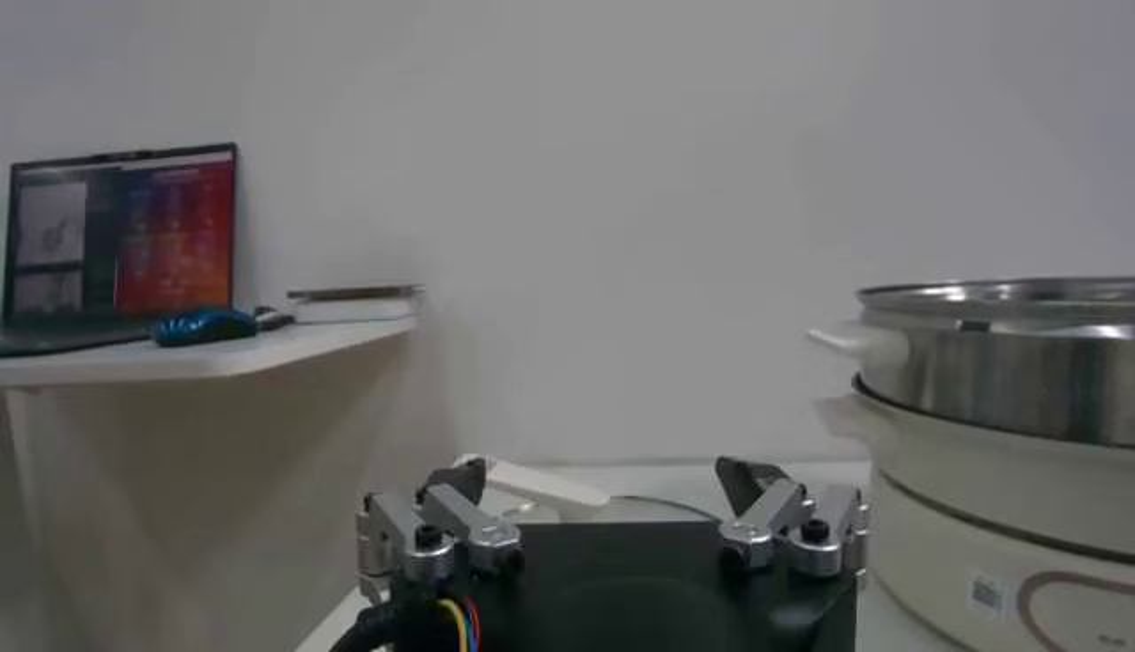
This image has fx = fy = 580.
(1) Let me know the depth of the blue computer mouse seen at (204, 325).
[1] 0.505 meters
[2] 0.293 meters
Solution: 1
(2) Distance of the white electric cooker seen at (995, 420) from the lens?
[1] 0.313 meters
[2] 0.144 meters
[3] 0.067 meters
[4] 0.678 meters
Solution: 1
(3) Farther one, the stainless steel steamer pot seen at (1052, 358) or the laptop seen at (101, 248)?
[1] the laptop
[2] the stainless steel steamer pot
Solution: 1
